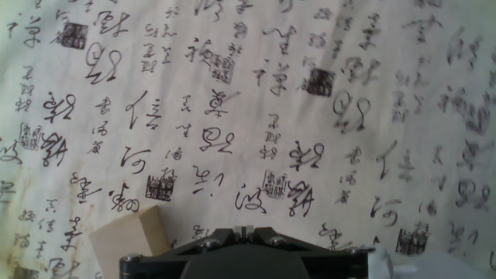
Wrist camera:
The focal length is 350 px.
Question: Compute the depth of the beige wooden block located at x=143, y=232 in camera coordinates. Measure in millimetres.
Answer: Approximately 356 millimeters.

